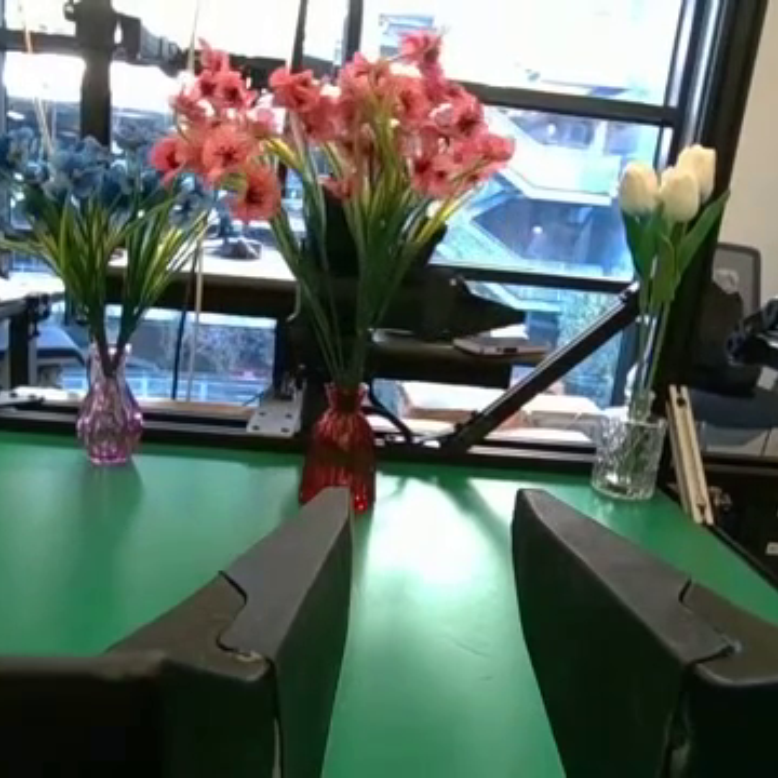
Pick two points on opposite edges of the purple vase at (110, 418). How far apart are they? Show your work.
True size: about 11.1 cm
Edge pixels: (102, 463), (124, 348)
Size in the image = sqrt((124 - 102)^2 + (463 - 348)^2) = 117 px
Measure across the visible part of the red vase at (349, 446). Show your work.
True size: about 5.8 cm
Edge pixels: (309, 440), (375, 451)
Size in the image = sqrt((375 - 309)^2 + (451 - 440)^2) = 67 px
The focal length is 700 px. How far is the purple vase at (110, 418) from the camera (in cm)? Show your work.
Depth = focal length * true size / size in the image = 700 * 11.1 / 117 = 66.4 cm
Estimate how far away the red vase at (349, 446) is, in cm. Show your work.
Depth = focal length * true size / size in the image = 700 * 5.8 / 67 = 60.6 cm
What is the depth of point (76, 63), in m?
1.05
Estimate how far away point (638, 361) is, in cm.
72.8
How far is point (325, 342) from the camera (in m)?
0.58
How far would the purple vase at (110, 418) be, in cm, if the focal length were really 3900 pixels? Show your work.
Depth = focal length * true size / size in the image = 3900 * 11.1 / 117 = 370.0 cm
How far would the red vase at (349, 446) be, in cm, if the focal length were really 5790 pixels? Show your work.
Depth = focal length * true size / size in the image = 5790 * 5.8 / 67 = 501.2 cm
